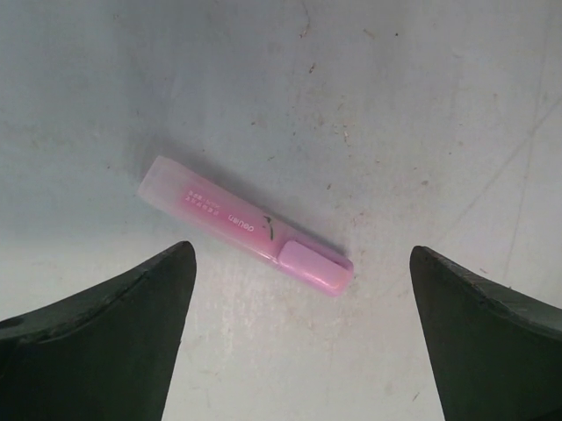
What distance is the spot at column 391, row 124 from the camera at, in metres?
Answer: 0.210
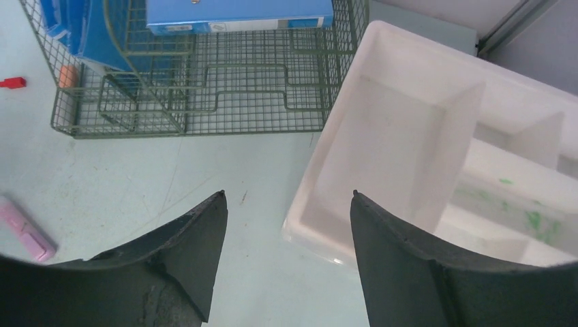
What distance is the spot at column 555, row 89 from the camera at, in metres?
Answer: 0.217
